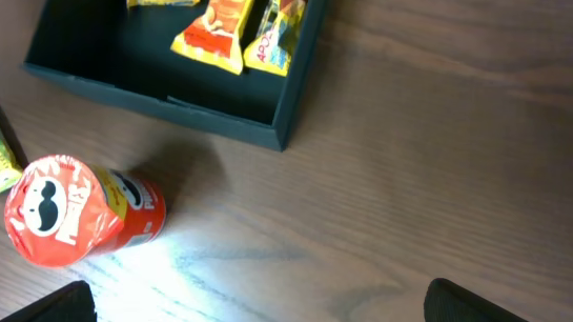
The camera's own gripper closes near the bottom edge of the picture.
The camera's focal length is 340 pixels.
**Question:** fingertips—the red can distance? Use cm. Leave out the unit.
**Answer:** 16.0

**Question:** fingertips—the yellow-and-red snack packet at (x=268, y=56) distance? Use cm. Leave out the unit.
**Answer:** 22.8

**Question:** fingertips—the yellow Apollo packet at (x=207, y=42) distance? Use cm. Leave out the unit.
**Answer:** 24.9

